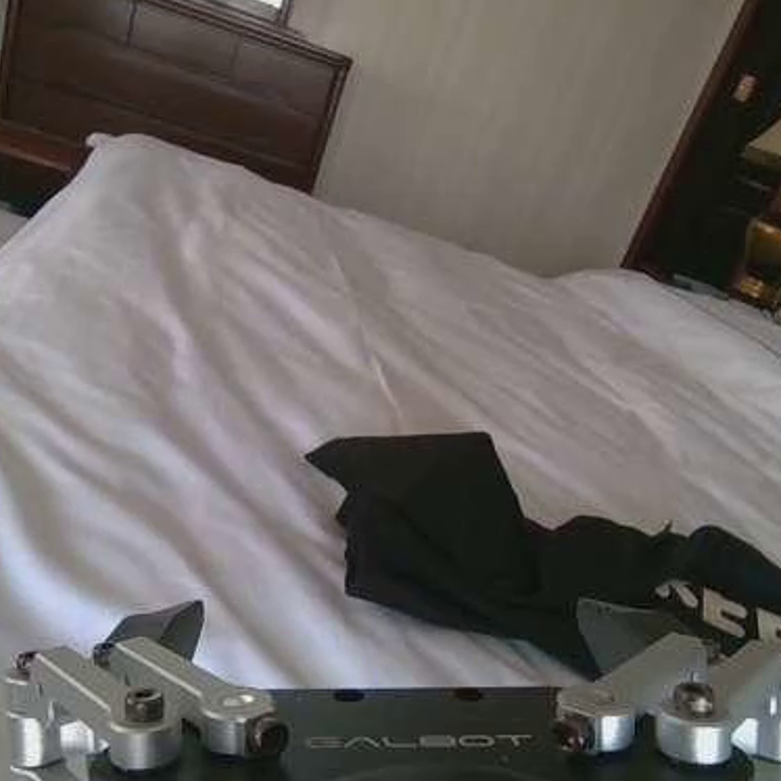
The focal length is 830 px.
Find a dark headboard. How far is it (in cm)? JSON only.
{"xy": [109, 51], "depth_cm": 277.4}
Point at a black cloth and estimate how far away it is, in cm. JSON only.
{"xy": [443, 548], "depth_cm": 53.2}
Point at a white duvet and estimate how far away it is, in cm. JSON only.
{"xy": [78, 460], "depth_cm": 52.1}
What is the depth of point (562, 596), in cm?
55.4
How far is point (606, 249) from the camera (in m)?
3.811
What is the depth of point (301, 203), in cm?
151.7
